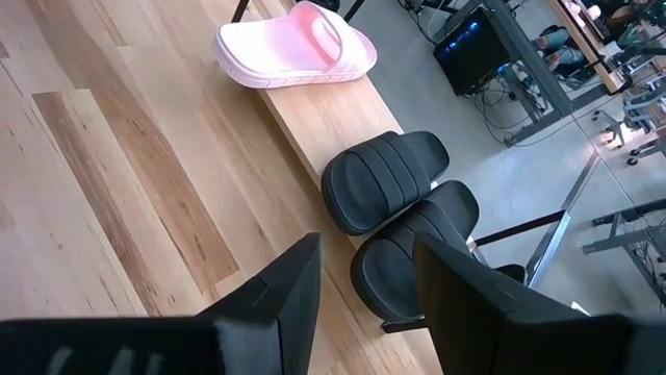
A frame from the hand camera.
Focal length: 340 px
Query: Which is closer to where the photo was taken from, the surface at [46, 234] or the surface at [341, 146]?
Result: The surface at [46, 234].
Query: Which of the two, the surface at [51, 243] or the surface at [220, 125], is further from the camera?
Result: The surface at [220, 125].
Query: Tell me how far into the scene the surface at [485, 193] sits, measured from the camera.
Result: 244.1 cm.
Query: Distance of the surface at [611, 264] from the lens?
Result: 291.0 cm.
